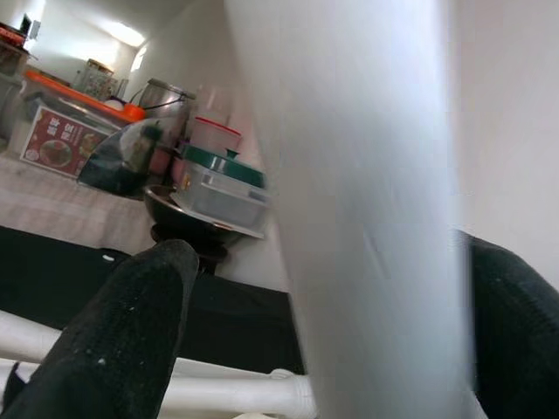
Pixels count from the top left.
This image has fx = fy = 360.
range to the spot at column 182, row 184: 115.9 cm.
depth margin the spot at column 491, row 12 over the spot at column 399, row 360: 73.9 cm.
spatial distance the spot at column 24, row 182 to the spot at column 405, row 276: 127.4 cm.
distance the spot at column 182, row 184 to the spot at column 399, row 360: 115.1 cm.
the spot at column 84, row 195 depth value: 114.6 cm.
the spot at column 84, row 195 to the spot at column 162, row 340 straight line: 123.8 cm.
